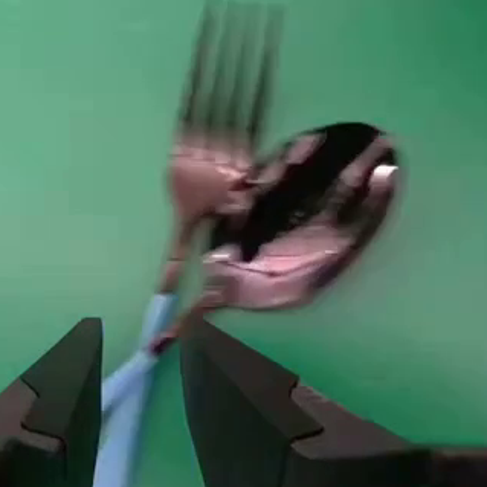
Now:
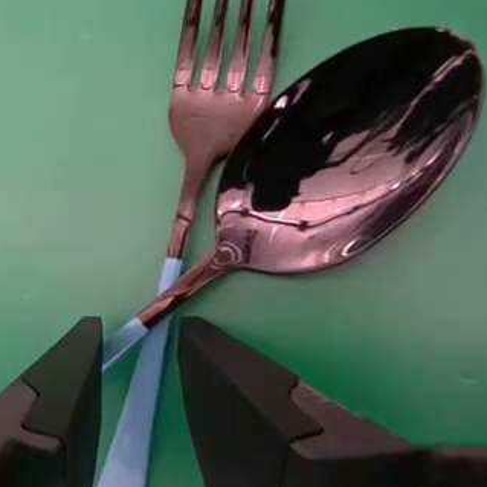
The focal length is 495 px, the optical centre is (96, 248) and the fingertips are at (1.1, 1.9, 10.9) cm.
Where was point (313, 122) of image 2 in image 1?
[281, 193]
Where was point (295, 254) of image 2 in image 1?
[267, 295]
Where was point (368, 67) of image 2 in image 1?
[318, 152]
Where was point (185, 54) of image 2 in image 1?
[180, 129]
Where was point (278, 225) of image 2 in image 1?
[252, 273]
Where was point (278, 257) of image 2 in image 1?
[254, 297]
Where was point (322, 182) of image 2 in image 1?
[284, 239]
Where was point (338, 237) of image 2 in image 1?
[297, 284]
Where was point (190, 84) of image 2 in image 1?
[183, 154]
